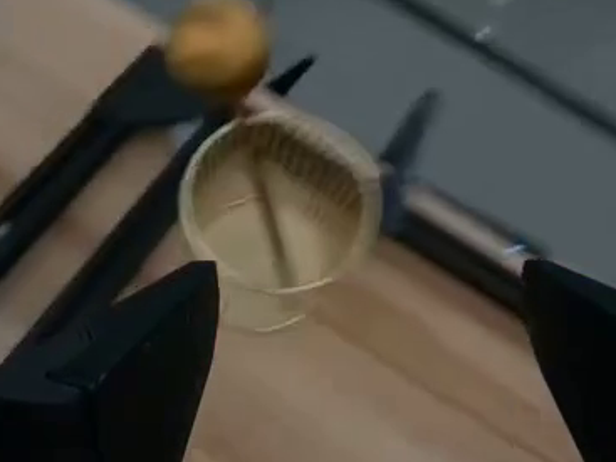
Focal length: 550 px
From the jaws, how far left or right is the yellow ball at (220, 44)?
52 millimeters left

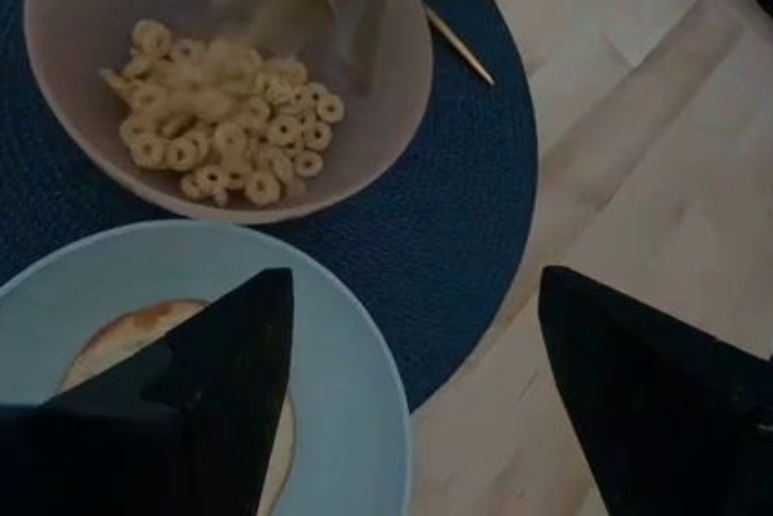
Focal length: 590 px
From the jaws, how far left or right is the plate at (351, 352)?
20 millimeters left

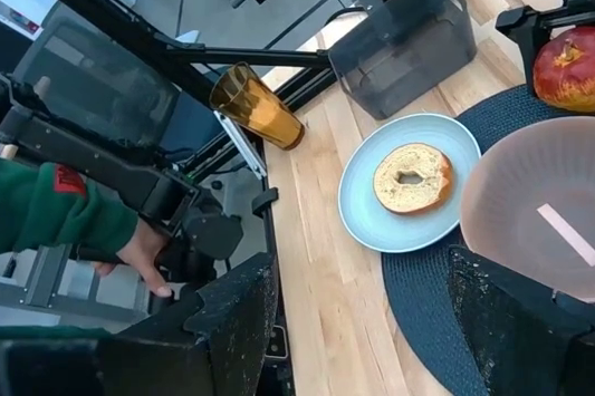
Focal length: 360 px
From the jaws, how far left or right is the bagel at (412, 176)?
92 millimeters right

